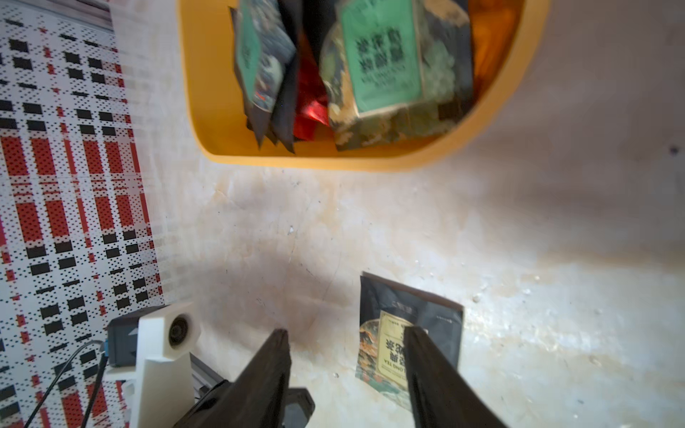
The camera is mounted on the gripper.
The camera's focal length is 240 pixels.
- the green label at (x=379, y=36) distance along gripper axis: 7.8 cm
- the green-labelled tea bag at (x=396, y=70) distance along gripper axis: 7.3 cm
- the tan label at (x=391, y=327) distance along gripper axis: 7.1 cm
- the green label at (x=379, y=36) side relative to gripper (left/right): right
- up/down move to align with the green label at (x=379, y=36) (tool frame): up 10.7 cm
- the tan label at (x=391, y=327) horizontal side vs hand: right
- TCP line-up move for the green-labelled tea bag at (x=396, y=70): right 2.5 cm; up 9.3 cm
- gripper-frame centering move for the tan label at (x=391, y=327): right 3.7 cm; down 7.4 cm
